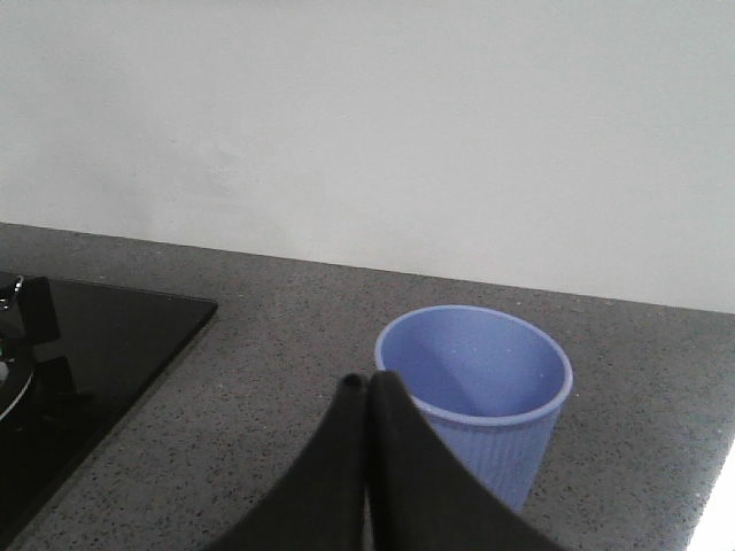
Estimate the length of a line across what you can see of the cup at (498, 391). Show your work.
Physical size ≈ 8.2 cm
Edge pixels: (417, 310), (547, 441)
Size in pixels = √((547 - 417)² + (441 - 310)²) = 185 px
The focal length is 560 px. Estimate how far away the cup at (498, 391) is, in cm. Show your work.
Distance from the camera = focal length · physical size / size in pixels = 560 · 8.2 / 185 = 24.8 cm
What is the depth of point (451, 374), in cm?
27.6
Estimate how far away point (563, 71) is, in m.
0.43
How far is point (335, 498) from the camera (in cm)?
7.1
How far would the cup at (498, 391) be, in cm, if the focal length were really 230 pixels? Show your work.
Distance from the camera = focal length · physical size / size in pixels = 230 · 8.2 / 185 = 10.2 cm
